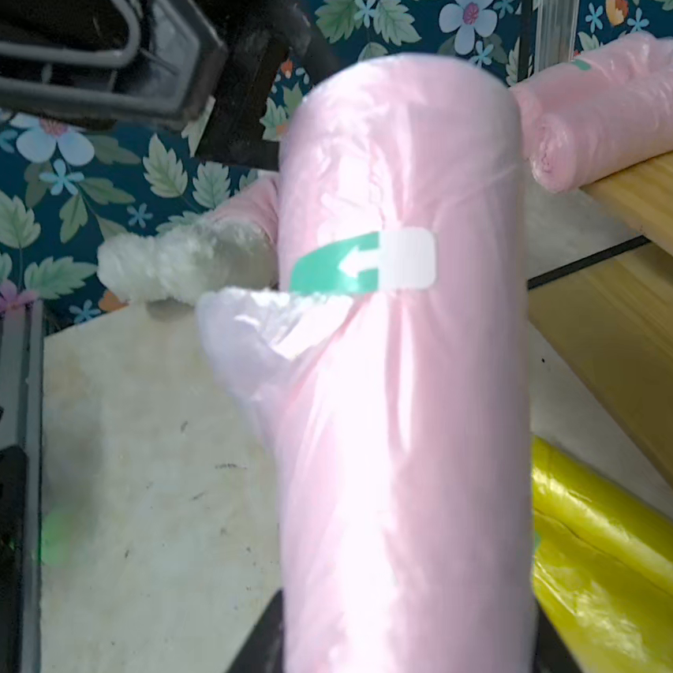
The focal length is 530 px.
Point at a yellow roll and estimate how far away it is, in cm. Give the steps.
Location: (588, 502)
Opposite edges: (608, 554), (642, 502)
Size in the image = √((642 − 608)² + (554 − 502)²) = 62 px
Real size ≈ 3.8 cm
Depth = focal length × real size / size in the image = 530 × 3.8 / 62 = 32.5 cm
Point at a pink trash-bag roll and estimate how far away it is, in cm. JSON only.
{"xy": [372, 368], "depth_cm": 7.2}
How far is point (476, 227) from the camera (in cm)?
7.8
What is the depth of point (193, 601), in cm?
36.9
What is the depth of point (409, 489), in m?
0.068
